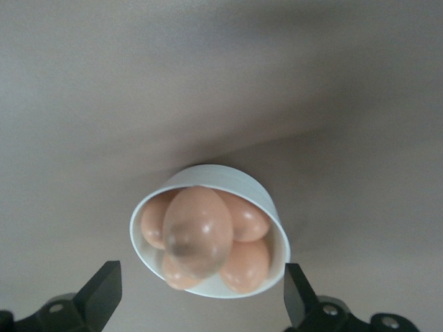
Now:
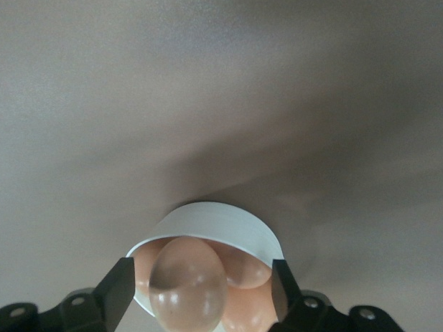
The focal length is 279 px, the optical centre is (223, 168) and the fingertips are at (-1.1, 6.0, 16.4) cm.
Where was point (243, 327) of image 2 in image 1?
[239, 278]
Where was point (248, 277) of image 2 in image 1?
[247, 231]
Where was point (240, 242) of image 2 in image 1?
[246, 193]
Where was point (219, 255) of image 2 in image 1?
[226, 205]
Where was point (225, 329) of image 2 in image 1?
[222, 278]
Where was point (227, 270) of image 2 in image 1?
[233, 219]
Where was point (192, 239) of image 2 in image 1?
[204, 189]
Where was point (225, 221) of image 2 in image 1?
[230, 178]
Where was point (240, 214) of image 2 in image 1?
[243, 175]
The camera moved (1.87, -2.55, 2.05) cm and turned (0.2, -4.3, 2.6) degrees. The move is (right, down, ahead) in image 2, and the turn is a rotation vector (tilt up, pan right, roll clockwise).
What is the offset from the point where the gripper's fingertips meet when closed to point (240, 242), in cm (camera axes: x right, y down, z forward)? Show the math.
Same point in image 1: (246, 193)
Lens distortion: small
With the camera's turn undone = (246, 193) rotated by (-0.2, 4.3, -2.6) degrees = (268, 193)
Parallax in y = 193 - 242 = -49 px
Pixels from centre = 193 - 168 = 25 px
Depth = (focal length * move down - pixels from centre * move ahead) / parallax = (279 * (-2.55) - 25 * 2.05) / (-49) = (-711.45 - 51.25) / (-49) = -762.7 / (-49) = 15.6 cm
Right of the camera = (x - centre x) * depth / focal length = (240 - 223) * 15.6 / 279 = 1.0 cm
Down from the camera = (y - centre y) * depth / focal length = (242 - 168) * 15.6 / 279 = 4.1 cm
Offset = (right, down, depth) - fingertips = (1.0, 4.1, 15.6) - (-1.1, 6.0, 16.4) = (2.1, -1.9, -0.8) cm
Between the fingers? no
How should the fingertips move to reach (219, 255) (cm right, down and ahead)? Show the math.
Same point in image 1: (226, 205)
Lens distortion: small
With the camera's turn undone = (226, 205) rotated by (-0.2, 4.3, -2.6) degrees = (249, 205)
Parallax in y = 205 - 255 = -50 px
Pixels from centre = 205 - 168 = 37 px
Depth = (focal length * move down - pixels from centre * move ahead) / parallax = (279 * (-2.55) - 37 * 2.05) / (-50) = (-711.45 - 75.85) / (-50) = -787.3 / (-50) = 15.7 cm
Right of the camera = (x - centre x) * depth / focal length = (219 - 223) * 15.7 / 279 = -0.2 cm
Down from the camera = (y - centre y) * depth / focal length = (255 - 168) * 15.7 / 279 = 4.9 cm
Offset = (right, down, depth) - fingertips = (-0.2, 4.9, 15.7) - (-1.1, 6.0, 16.4) = (0.9, -1.1, -0.7) cm
Between the fingers? maybe
